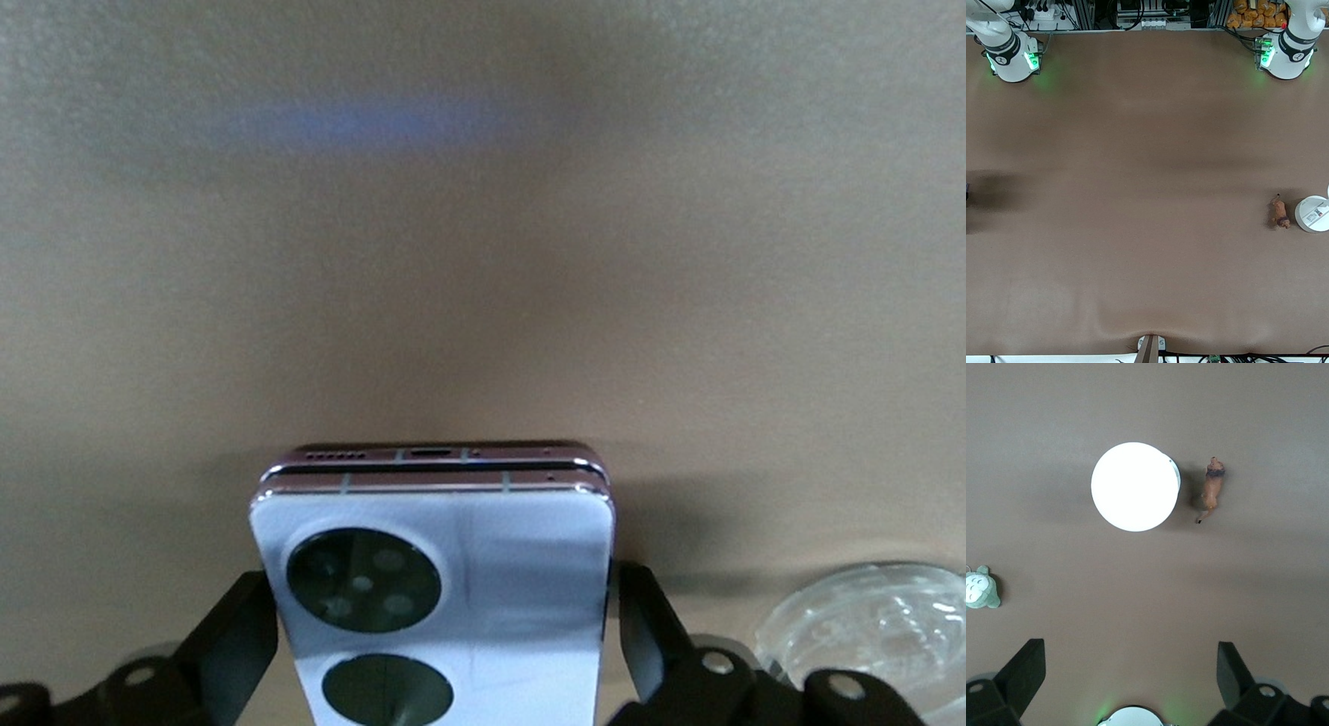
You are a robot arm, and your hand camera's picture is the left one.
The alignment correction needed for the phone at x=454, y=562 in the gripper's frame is zero centimetres to the right and two centimetres up.
